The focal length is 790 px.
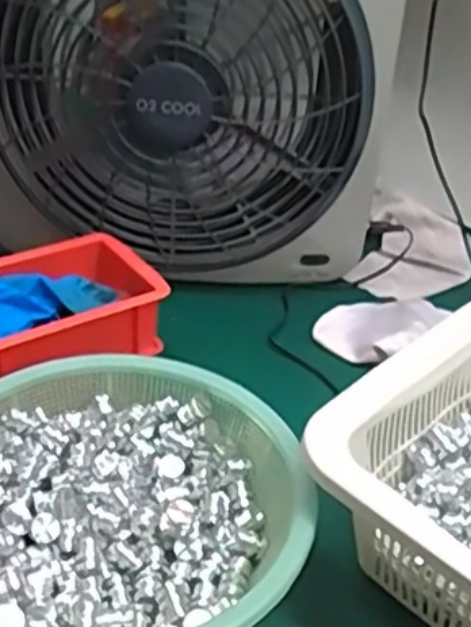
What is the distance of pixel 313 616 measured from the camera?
39.2cm

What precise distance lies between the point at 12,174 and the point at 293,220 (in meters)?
0.217

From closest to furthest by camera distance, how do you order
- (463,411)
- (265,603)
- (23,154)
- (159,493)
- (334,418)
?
(265,603)
(334,418)
(159,493)
(463,411)
(23,154)

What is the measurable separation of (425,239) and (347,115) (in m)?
0.191

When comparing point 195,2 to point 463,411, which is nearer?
point 463,411

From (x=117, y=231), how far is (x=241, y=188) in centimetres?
10.2

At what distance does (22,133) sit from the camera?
0.577 meters

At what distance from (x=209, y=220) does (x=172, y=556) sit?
0.292 meters

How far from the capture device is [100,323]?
506mm

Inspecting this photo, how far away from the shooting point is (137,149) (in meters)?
0.553

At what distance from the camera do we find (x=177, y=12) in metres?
0.535

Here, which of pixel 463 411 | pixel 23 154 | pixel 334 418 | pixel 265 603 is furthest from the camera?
pixel 23 154

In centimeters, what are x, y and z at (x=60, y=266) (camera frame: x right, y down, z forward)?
(-12.6, -3.4, 56.3)

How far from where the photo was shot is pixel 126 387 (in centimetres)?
45.3

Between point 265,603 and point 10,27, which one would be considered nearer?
point 265,603

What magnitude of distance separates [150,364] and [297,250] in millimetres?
202

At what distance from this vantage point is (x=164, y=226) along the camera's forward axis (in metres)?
0.611

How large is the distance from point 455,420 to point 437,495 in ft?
0.215

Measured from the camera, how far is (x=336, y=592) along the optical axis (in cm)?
39.9

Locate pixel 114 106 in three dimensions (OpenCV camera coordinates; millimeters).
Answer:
(-83, -142, 538)

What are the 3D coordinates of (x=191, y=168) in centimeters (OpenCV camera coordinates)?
(-3.2, -10.7, 57.8)

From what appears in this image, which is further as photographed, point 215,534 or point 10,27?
point 10,27

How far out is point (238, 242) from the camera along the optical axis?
0.631 meters
